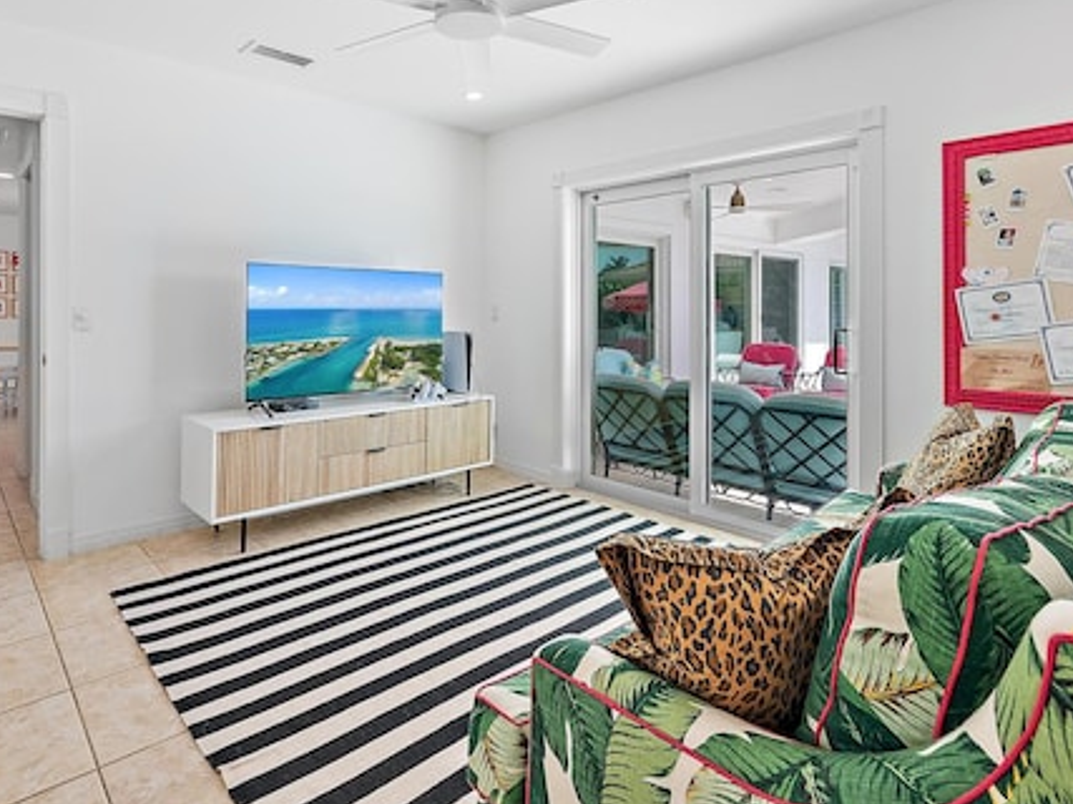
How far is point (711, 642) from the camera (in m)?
0.97
